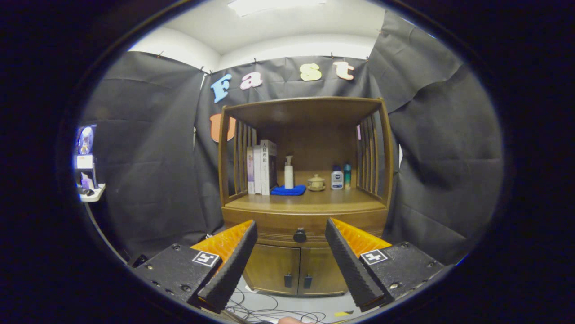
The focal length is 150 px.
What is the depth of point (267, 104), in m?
0.445
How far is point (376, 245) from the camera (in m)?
0.074
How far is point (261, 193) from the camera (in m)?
0.622
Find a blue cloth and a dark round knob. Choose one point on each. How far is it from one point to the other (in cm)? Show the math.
Blue cloth: at (280, 191), depth ≈ 61.9 cm
Dark round knob: at (300, 237), depth ≈ 35.3 cm
Gap in the image plane ≈ 12.1 cm
Depth gap = 61.9 - 35.3 = 26.6 cm
Straight-line distance = √(gap in the image plane² + depth gap²) = √(12.1² + 26.6²) = 29.2 cm
